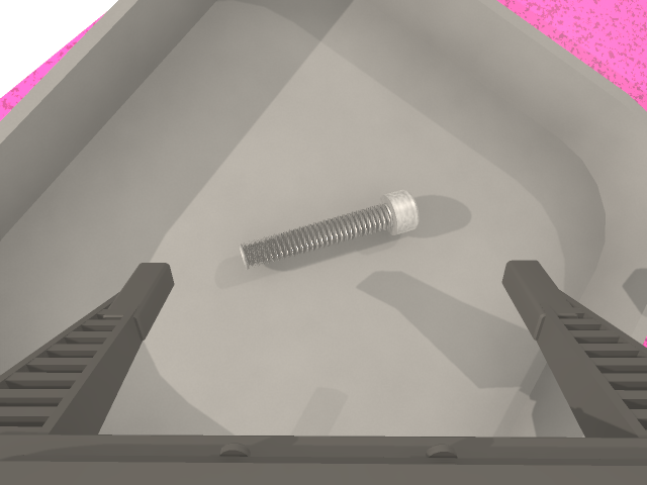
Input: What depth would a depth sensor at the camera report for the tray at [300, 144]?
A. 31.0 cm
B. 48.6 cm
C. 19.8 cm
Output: C
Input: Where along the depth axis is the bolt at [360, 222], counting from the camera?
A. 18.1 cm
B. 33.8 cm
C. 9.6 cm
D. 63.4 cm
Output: A
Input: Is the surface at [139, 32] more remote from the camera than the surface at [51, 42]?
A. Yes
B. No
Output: B
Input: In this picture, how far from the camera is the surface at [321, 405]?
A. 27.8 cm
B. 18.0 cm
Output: B
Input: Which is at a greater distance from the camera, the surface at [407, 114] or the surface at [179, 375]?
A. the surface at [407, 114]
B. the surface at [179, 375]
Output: A
